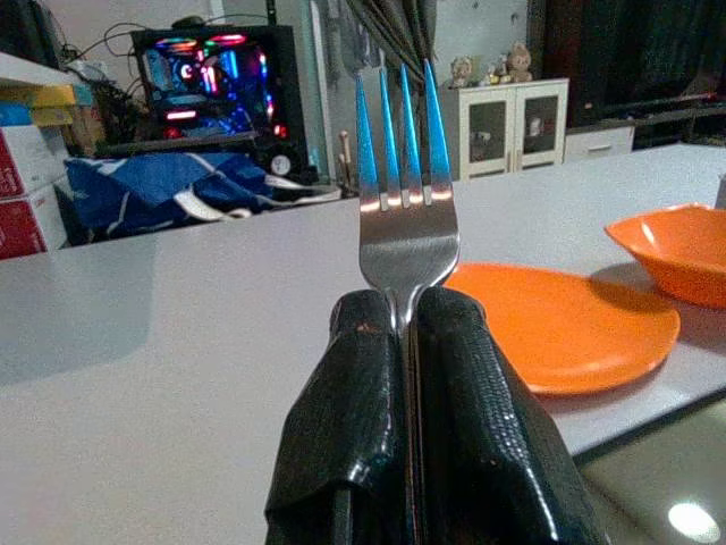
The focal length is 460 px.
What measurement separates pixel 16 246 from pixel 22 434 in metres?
0.542

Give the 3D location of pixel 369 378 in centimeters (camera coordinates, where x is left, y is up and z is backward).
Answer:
(0.0, -1.5, -6.6)

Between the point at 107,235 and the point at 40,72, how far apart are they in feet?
0.986

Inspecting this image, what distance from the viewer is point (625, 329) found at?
392 millimetres

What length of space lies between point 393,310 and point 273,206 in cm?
91.0

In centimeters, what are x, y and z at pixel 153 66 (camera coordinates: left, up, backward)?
(58.9, 56.2, -126.0)

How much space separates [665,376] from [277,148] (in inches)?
39.42

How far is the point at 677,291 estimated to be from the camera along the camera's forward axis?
435 millimetres

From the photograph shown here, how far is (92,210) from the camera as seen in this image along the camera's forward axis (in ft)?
2.818

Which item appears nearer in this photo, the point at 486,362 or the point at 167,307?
the point at 486,362

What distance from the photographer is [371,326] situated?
8.1 cm

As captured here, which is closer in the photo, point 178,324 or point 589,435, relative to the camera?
point 589,435

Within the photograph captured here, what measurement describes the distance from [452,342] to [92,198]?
953mm

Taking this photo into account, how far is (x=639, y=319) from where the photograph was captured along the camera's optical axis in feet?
1.314

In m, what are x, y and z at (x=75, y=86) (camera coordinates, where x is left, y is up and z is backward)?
(0.565, 0.356, -0.885)

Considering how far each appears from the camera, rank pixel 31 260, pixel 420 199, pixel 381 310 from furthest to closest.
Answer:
pixel 31 260 > pixel 420 199 > pixel 381 310

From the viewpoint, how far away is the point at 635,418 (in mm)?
302

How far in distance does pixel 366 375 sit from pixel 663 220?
0.564 m

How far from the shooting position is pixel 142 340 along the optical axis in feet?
1.464

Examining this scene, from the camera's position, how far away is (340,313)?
0.295 ft

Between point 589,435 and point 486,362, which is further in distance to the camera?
point 589,435

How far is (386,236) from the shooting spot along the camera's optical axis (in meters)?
0.122

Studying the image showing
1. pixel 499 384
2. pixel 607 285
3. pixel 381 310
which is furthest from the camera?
pixel 607 285
